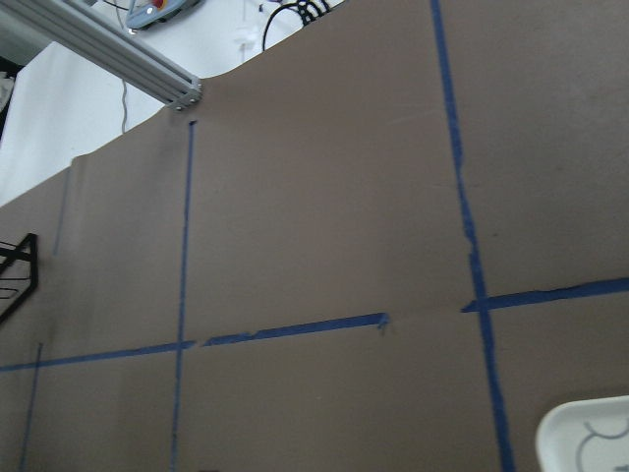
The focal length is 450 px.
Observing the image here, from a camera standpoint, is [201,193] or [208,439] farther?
[201,193]

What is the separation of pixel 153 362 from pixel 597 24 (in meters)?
0.628

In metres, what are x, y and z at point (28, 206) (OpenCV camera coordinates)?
(-0.654, -0.065, 1.031)

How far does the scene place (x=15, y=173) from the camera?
4.723 ft

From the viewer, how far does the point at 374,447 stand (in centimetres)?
40.6

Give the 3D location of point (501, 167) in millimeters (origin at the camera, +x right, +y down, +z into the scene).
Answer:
(166, -60, 405)

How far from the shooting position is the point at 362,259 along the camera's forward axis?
46.6 centimetres

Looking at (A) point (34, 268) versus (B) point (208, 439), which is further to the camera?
(A) point (34, 268)

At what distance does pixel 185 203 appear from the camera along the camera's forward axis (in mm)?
673

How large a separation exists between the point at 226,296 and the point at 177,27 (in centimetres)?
76.4

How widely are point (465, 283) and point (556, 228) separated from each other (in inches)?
3.36

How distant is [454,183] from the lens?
0.428 metres

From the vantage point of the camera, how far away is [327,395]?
0.448m

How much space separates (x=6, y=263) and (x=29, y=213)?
0.118m

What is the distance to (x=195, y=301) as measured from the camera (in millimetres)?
602

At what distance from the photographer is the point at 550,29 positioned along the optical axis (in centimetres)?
41.2

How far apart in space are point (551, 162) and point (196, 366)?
45.5 cm

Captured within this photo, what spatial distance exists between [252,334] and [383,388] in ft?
0.585

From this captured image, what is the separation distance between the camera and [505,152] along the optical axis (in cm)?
40.6

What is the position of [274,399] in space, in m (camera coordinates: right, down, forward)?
(-0.044, 0.176, 0.485)

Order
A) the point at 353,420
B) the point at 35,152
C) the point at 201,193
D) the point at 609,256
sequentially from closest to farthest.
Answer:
the point at 609,256 → the point at 353,420 → the point at 201,193 → the point at 35,152

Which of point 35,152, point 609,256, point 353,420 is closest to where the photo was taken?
point 609,256

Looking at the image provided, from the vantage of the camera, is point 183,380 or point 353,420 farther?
point 183,380
